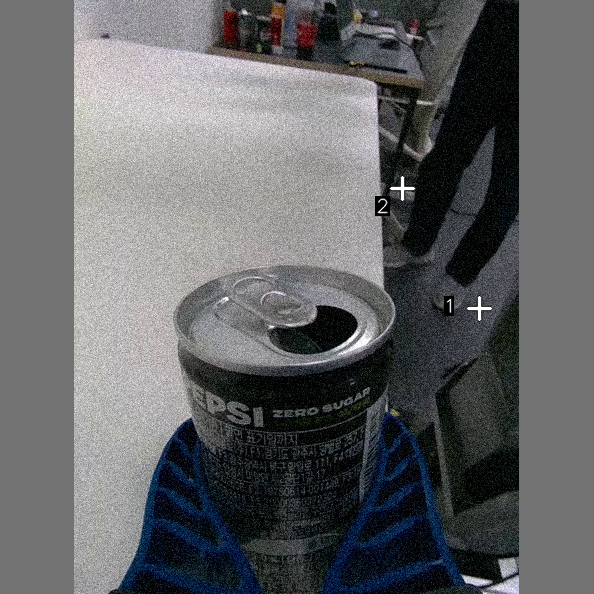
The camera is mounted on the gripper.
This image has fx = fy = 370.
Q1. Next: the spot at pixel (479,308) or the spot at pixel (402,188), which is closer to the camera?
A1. the spot at pixel (479,308)

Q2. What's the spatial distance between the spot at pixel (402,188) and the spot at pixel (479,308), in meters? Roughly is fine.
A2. about 0.8m

